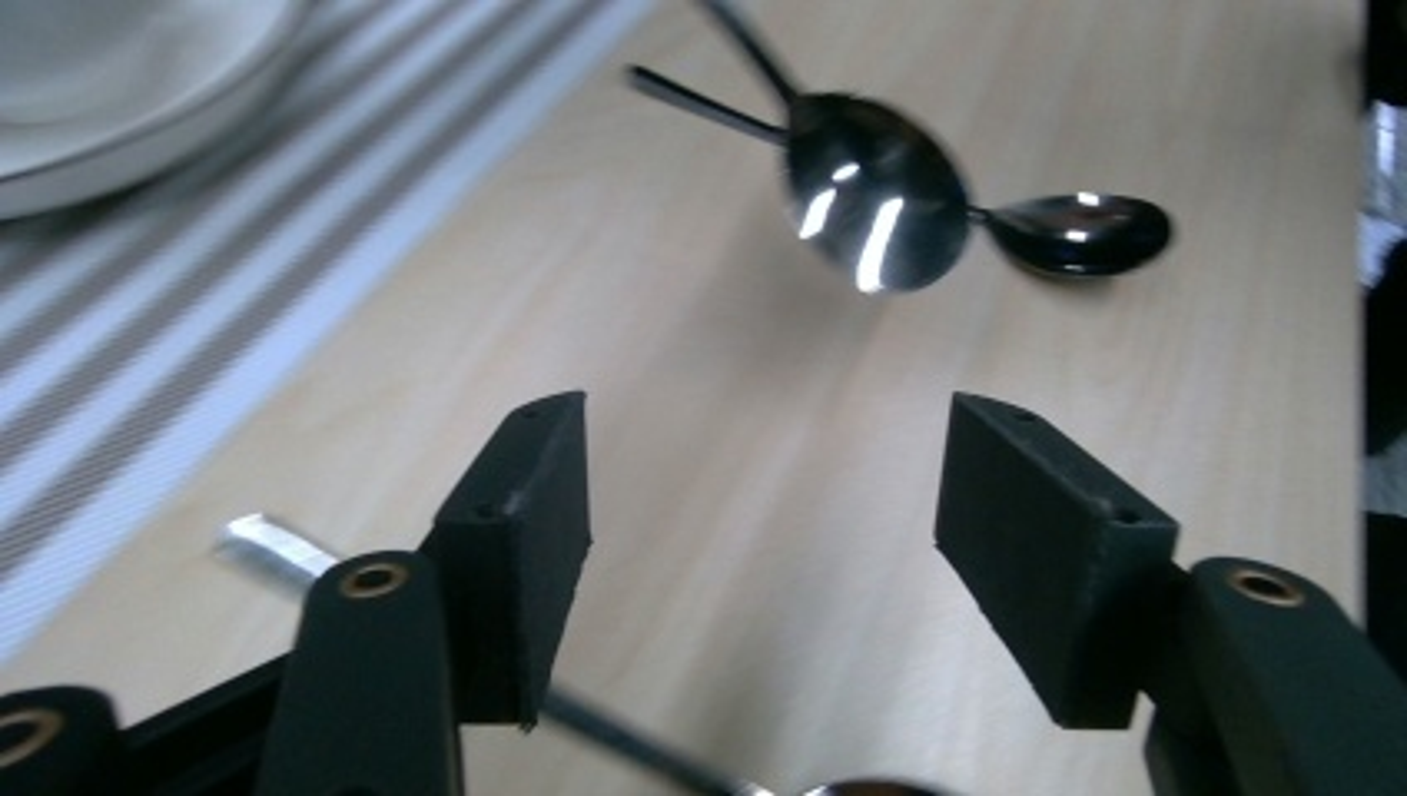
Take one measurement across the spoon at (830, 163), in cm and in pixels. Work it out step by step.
Actual size: about 16.2 cm
Edge pixels: (631, 69), (1063, 274)
Size in the image = sqrt((1063 - 631)^2 + (274 - 69)^2) = 478 px
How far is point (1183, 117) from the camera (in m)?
0.266
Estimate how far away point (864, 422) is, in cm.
19.0
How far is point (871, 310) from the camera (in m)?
0.210
